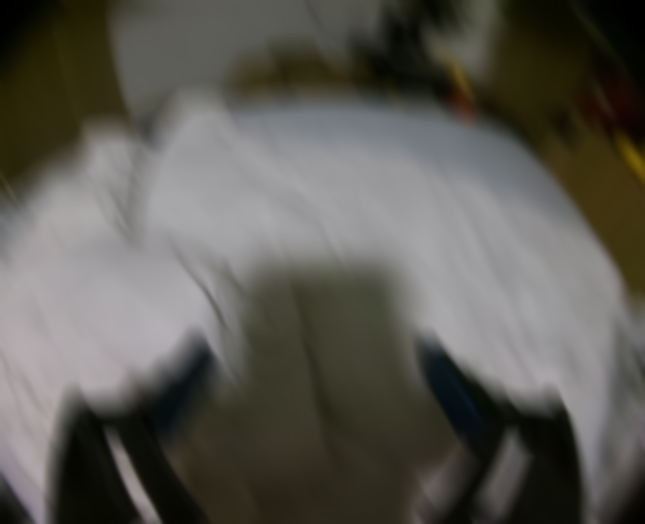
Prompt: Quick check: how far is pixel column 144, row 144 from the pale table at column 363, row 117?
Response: ~306 mm

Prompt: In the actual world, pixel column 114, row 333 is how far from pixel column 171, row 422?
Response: Around 93 mm, point to point.

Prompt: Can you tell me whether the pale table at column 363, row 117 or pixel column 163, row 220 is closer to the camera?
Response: Pixel column 163, row 220, by the look of it.

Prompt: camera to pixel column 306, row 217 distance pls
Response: 172 mm or so.

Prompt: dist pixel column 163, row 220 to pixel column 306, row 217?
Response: That's roughly 115 mm.

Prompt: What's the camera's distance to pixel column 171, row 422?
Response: 64 mm or so.

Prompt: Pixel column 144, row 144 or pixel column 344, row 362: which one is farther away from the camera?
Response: Probably pixel column 144, row 144.

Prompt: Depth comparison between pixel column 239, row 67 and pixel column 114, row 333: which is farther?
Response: Pixel column 239, row 67 is farther.

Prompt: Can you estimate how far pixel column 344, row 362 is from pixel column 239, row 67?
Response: Close to 1641 mm.

